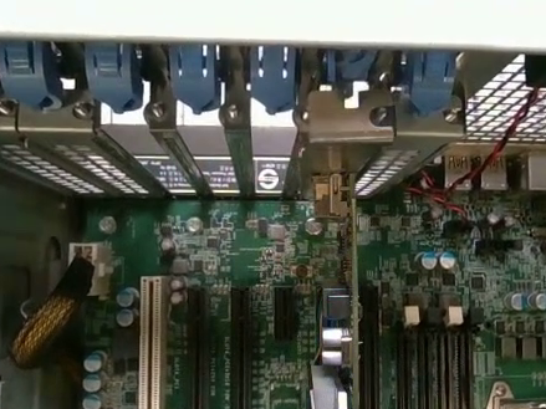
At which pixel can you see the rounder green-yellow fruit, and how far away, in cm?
not in this picture
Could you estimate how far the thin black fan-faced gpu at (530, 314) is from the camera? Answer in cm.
not in view
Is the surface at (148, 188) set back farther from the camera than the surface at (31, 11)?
yes
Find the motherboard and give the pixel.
(258, 261)
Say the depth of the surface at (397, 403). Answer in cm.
23.0 cm
